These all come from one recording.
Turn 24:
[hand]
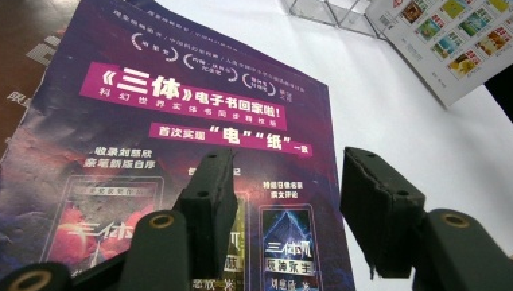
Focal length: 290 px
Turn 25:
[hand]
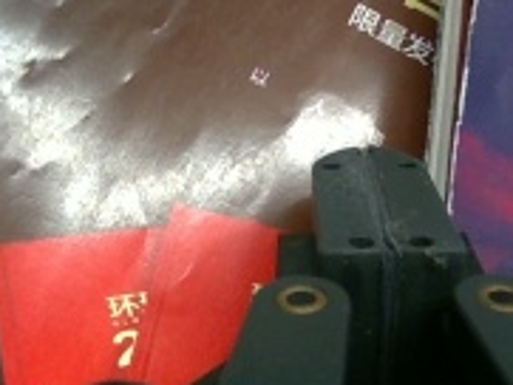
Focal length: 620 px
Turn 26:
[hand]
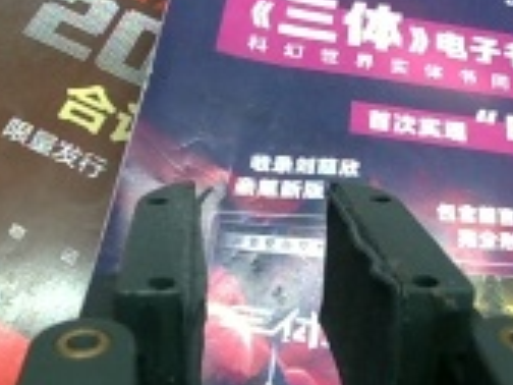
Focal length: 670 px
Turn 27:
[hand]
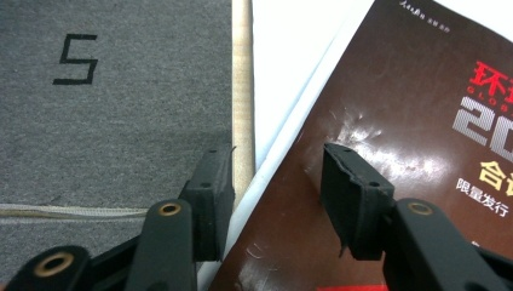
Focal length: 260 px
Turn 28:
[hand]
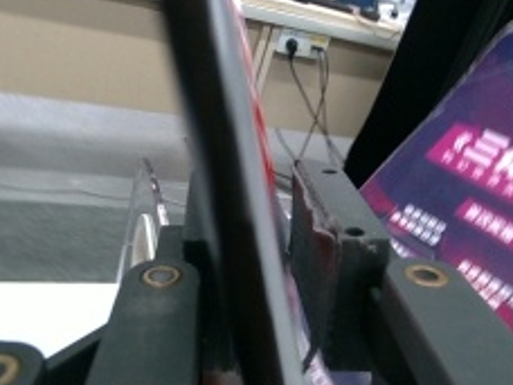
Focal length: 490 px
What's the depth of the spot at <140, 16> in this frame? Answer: 134.4 cm.
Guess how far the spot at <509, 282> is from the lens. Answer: 22.1 cm.
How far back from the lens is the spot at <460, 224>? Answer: 24.8 cm.
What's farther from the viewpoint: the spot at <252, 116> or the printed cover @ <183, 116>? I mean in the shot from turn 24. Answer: The spot at <252, 116>.
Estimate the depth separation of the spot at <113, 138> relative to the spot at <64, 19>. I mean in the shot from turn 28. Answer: 74.3 cm.
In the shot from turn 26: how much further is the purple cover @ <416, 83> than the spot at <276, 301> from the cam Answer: 3.8 cm.
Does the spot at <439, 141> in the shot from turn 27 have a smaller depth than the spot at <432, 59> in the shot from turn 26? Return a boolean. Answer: True
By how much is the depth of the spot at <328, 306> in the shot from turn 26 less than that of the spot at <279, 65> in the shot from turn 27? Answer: 3.7 cm.
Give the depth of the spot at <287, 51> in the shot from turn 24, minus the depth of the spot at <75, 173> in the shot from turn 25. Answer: 18.9 cm.
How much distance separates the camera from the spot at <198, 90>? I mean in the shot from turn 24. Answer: 19.0 cm.
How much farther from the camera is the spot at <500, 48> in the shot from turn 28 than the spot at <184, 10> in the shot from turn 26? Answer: 9.8 cm.
